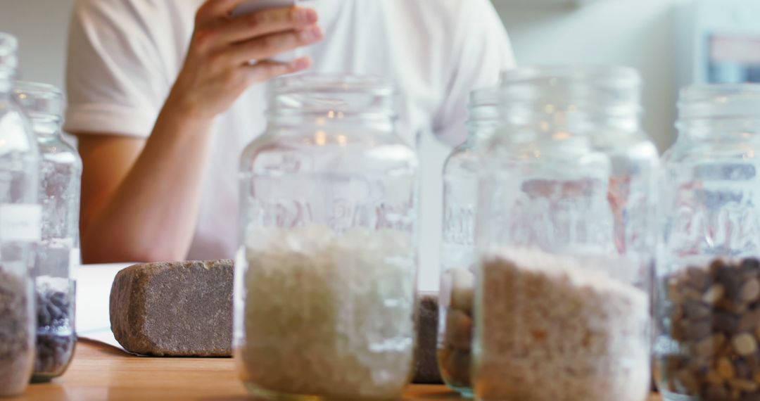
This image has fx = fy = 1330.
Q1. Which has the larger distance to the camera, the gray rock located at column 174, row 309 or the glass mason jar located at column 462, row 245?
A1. gray rock

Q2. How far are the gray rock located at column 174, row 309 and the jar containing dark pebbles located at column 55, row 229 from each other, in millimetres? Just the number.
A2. 130

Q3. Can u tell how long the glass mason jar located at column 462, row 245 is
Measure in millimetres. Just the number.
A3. 169

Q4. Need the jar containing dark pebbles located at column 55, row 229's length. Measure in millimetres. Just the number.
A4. 169

